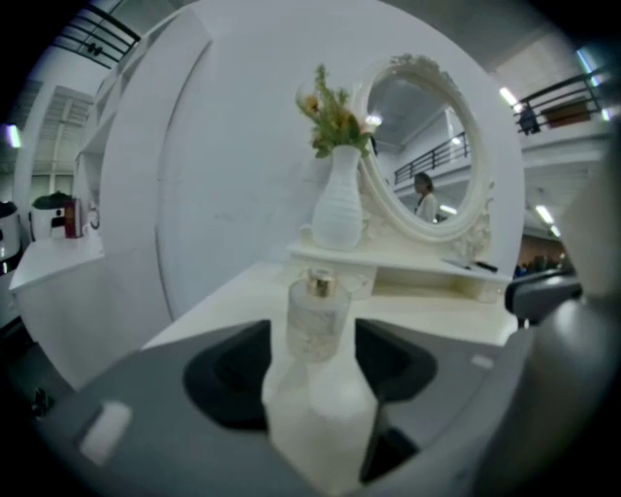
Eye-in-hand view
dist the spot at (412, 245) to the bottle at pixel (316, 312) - 377 mm
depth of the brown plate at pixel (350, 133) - not found
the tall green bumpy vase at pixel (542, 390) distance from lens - not in this picture
